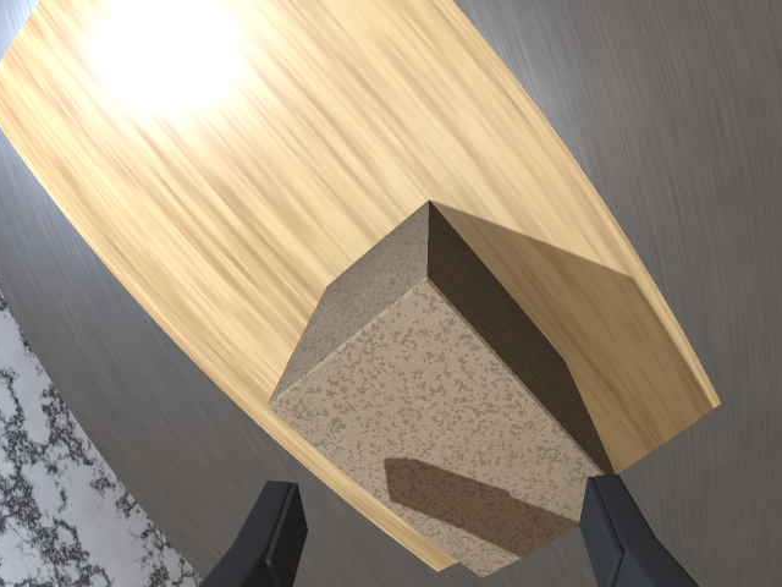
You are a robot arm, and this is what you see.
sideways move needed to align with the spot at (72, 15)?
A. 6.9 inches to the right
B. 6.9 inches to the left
B. 6.9 inches to the left
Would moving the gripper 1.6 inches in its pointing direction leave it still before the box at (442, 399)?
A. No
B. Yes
A. No
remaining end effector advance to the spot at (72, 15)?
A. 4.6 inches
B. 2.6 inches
A. 4.6 inches
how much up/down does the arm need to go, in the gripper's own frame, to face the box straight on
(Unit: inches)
0.6 inches up
